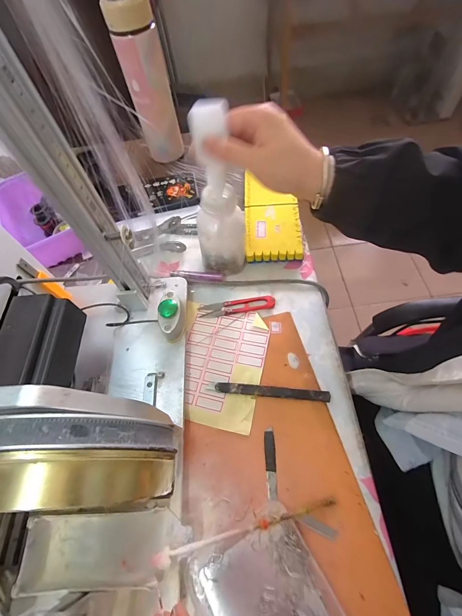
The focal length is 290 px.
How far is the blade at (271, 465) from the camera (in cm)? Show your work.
Edge pixels: (269, 428), (272, 501)
Physical size ≈ 7.5 cm
Size in the image = √((272 − 269)² + (501 − 428)²) = 73 px
Depth = focal length × physical size / size in the image = 290 × 7.5 / 73 = 29.8 cm
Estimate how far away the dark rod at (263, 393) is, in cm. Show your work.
Edge pixels: (211, 386), (331, 397)
Physical size ≈ 13.7 cm
Size in the image = √((331 − 211)² + (397 − 386)²) = 121 px
Depth = focal length × physical size / size in the image = 290 × 13.7 / 121 = 32.8 cm
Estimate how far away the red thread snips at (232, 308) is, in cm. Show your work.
Edge pixels: (198, 312), (275, 301)
Physical size ≈ 10.4 cm
Size in the image = √((275 − 198)² + (312 − 301)²) = 78 px
Depth = focal length × physical size / size in the image = 290 × 10.4 / 78 = 38.7 cm
